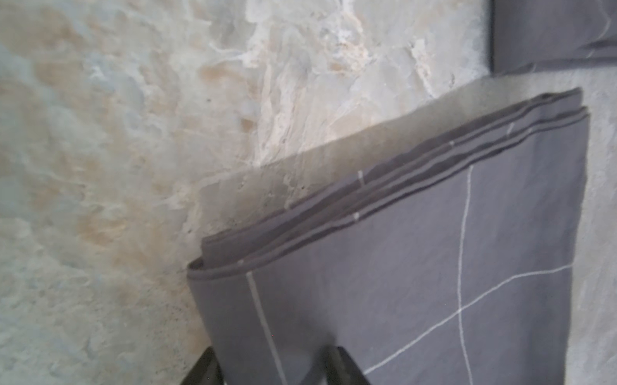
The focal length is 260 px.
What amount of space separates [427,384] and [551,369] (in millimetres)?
127

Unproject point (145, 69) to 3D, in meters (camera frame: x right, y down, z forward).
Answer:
(-0.047, -0.033, 0.071)

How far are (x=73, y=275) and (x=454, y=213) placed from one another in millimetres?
142

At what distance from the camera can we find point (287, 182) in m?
0.095

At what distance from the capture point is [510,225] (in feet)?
0.472

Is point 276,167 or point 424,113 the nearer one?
point 276,167

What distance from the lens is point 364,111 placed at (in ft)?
0.348

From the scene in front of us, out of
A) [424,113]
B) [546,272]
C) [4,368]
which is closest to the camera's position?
[4,368]

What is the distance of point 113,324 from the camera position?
74mm

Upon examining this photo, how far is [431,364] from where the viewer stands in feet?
0.432

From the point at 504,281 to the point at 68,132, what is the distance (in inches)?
7.88

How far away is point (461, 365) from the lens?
0.146 m

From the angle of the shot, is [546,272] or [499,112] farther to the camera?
[546,272]

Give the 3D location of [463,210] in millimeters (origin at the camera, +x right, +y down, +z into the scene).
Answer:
(68, 8, 124)

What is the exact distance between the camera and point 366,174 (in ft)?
0.344

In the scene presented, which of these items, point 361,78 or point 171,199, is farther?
point 361,78

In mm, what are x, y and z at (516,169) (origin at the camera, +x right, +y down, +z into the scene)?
(100, -10, 138)

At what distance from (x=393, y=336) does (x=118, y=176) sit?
0.389ft

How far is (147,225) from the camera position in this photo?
0.075 meters

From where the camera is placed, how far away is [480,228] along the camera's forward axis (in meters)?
0.132

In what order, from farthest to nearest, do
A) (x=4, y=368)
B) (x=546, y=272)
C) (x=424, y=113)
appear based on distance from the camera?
(x=546, y=272) > (x=424, y=113) > (x=4, y=368)

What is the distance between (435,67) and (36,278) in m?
0.158

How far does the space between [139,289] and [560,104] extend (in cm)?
20.6
